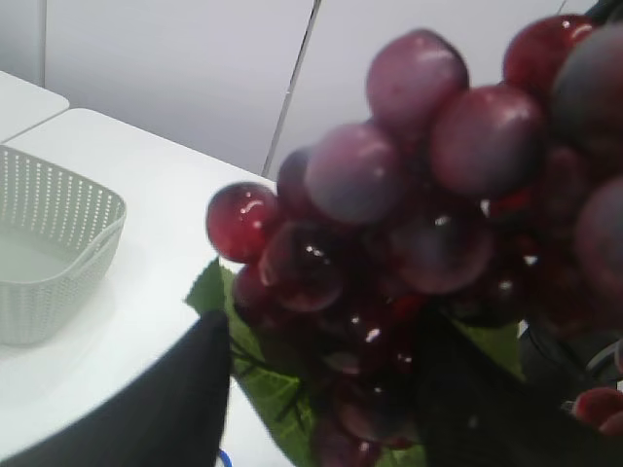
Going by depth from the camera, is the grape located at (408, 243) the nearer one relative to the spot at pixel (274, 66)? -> yes
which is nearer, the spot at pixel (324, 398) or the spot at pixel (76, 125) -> The spot at pixel (324, 398), it seems.
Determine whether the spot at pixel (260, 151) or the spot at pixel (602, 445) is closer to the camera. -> The spot at pixel (602, 445) is closer to the camera.
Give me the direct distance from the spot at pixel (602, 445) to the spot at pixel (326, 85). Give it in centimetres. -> 74.4cm or so.
